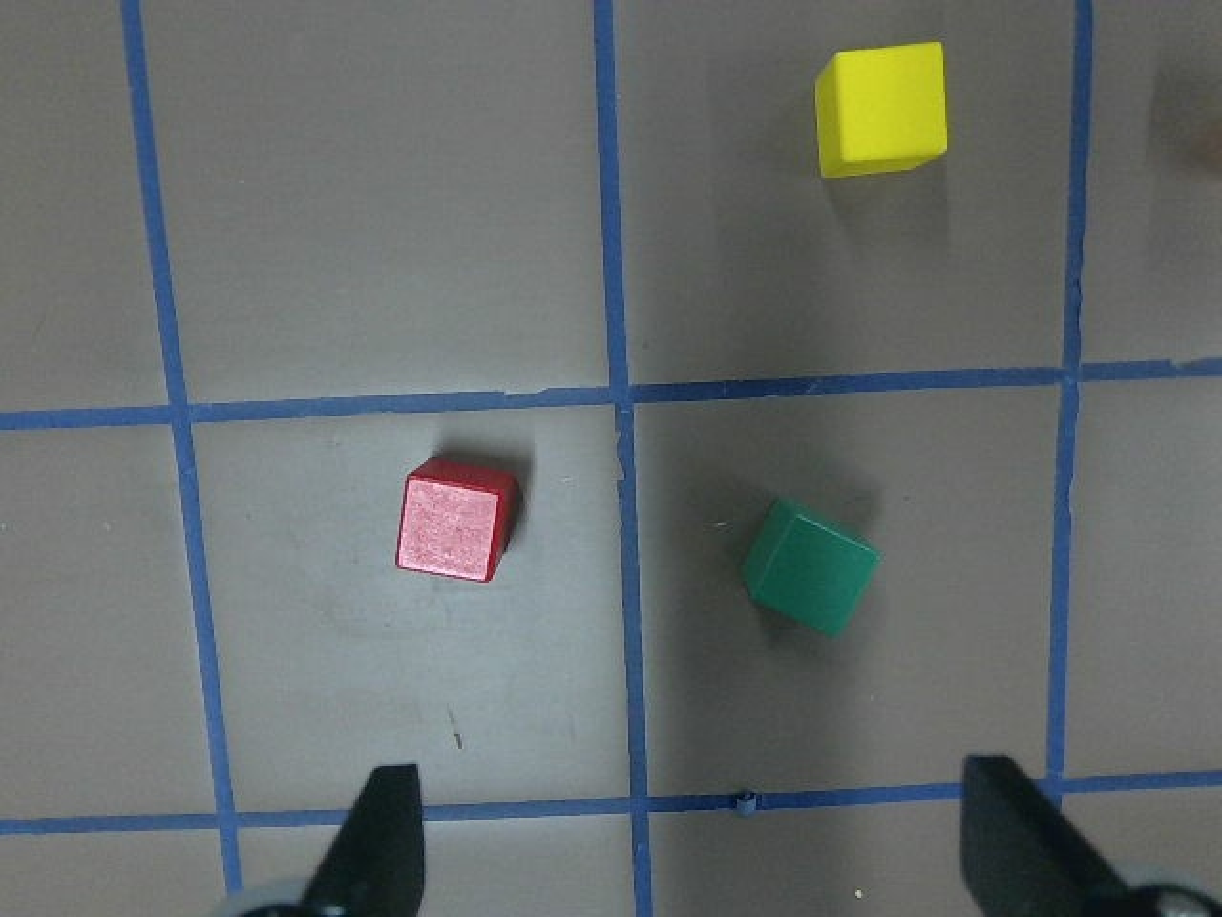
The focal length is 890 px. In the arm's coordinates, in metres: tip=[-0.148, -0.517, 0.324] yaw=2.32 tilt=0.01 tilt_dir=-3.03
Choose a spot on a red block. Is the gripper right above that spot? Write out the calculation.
Red block: at (455, 520)
Spot straight below the gripper: (640, 504)
Offset right in the image ≈ -0.092 m
Offset up in the image ≈ 0.002 m
Image right, in the arm's axes = (cos(yaw), sin(yaw)) = (cos(2.32), sin(2.32)) = (-0.681, 0.732)
Image up, in the arm's axes = (-sin(yaw), cos(yaw)) = (-0.732, -0.681)
Move = offset right × image right + offset up × image up = -0.092 × (-0.681, 0.732) + 0.002 × (-0.732, -0.681) = (0.061, -0.069) m
Target = tip + move = (-0.148, -0.517) + (0.061, -0.069) = (-0.087, -0.586) m
Distance to move = √(0.061² + (-0.069)²) = 0.092 m
Lined up (within 0.02 m)? 0.092 ≥ 0.02, so no
